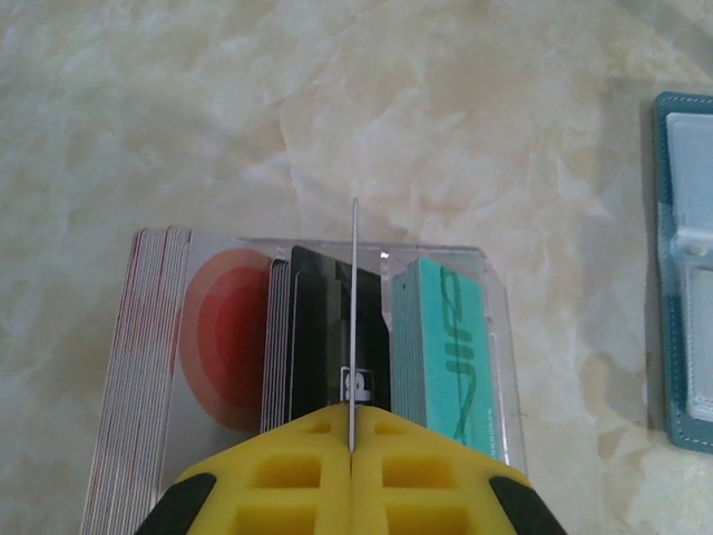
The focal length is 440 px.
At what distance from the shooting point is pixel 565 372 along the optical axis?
174mm

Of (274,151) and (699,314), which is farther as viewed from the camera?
(274,151)

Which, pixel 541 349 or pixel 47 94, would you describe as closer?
pixel 541 349

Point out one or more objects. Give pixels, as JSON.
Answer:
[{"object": "thin dark card", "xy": [353, 312]}]

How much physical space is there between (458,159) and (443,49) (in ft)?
0.225

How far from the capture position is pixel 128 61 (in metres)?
0.248

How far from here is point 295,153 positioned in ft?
0.716

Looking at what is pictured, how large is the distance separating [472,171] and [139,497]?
181 millimetres

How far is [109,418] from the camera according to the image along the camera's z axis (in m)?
0.106

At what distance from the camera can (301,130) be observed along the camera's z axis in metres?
0.222

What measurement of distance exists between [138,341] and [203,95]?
6.68 inches

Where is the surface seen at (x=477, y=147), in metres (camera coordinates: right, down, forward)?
(0.062, -0.060, 0.211)

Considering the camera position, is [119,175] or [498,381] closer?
[498,381]

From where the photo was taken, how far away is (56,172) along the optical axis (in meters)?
0.227

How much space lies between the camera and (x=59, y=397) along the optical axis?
0.188 m

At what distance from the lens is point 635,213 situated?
0.634 feet

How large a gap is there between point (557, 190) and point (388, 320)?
118 millimetres

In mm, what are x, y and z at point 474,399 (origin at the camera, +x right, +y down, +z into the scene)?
(41, 43, 145)
